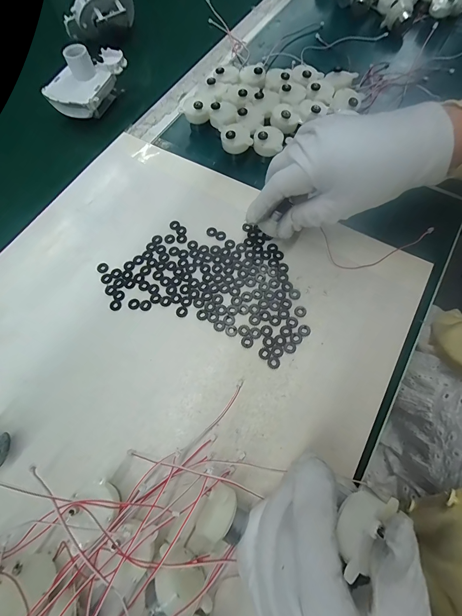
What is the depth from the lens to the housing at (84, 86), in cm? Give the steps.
Edge pixels: (107, 48), (69, 117)
Actual size across the view ≈ 9.8 cm
Size in pixels = √((107 - 69)² + (117 - 48)²) = 79 px
Focal length ≈ 280 px
Depth = focal length · actual size / size in pixels = 280 · 9.8 / 79 = 34.7 cm
